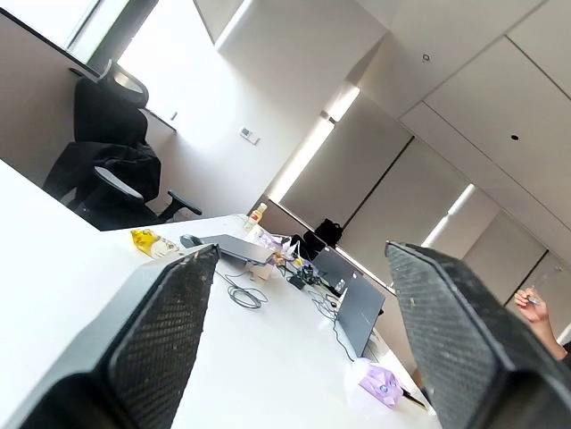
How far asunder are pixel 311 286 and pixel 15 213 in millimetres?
1212

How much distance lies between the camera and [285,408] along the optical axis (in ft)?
1.461

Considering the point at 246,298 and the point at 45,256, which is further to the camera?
the point at 246,298

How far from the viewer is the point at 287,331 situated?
732mm

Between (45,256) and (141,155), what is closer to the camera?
(45,256)

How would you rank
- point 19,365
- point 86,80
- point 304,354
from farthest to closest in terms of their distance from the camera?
point 86,80
point 304,354
point 19,365

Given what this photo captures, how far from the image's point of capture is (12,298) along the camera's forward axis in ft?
0.957

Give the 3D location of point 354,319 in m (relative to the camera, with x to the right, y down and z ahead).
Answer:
(0.228, 0.334, 1.040)

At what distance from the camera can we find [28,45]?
0.965 meters

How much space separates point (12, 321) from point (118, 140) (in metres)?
1.393

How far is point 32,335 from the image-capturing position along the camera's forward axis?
27.3cm

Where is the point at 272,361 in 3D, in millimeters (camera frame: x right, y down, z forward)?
(-46, 259, 544)

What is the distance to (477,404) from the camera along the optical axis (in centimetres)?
5.3

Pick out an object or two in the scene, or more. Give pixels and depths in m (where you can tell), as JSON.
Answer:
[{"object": "glossy white bench", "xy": [268, 357], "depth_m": 0.544}, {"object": "black office chair", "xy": [111, 171]}]

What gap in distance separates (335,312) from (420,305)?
4.177 ft

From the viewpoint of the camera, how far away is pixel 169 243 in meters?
0.588

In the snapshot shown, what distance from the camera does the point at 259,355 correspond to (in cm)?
53.0

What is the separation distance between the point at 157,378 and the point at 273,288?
3.070 feet
